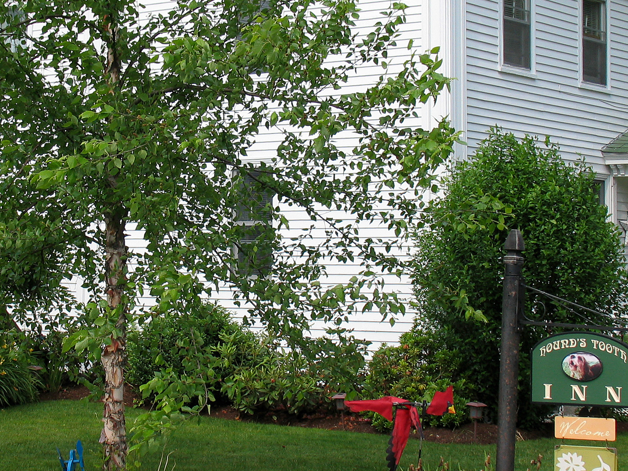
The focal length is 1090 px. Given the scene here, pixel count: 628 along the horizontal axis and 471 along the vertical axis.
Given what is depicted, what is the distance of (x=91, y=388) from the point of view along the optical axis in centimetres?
817

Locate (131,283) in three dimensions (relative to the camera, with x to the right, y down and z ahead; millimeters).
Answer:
(-1123, 297, 6677)

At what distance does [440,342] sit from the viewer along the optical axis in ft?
44.2

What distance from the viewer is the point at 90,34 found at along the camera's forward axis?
791cm

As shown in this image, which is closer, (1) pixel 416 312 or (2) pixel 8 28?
(2) pixel 8 28

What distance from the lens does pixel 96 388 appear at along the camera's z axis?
8343mm

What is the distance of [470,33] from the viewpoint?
49.1 feet

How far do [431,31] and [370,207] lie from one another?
6.91 metres

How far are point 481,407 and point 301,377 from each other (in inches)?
82.0

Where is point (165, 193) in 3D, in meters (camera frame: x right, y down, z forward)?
(-0.91, -0.26, 6.66)

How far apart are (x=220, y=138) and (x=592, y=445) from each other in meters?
3.07

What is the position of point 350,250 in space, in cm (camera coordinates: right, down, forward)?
(27, 12, 837)

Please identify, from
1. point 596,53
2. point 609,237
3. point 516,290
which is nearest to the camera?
point 516,290

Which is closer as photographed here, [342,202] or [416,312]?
[342,202]

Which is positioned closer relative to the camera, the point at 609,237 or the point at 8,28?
the point at 8,28

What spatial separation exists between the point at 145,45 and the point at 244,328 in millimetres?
7136

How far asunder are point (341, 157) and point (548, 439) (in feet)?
19.6

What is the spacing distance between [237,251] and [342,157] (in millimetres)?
1708

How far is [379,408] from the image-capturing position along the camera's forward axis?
983 cm

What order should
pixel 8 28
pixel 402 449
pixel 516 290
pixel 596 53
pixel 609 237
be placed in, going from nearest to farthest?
1. pixel 516 290
2. pixel 8 28
3. pixel 402 449
4. pixel 609 237
5. pixel 596 53

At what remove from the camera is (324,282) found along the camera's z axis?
14484 millimetres

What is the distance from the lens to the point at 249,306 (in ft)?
50.8

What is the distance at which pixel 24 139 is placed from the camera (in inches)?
295
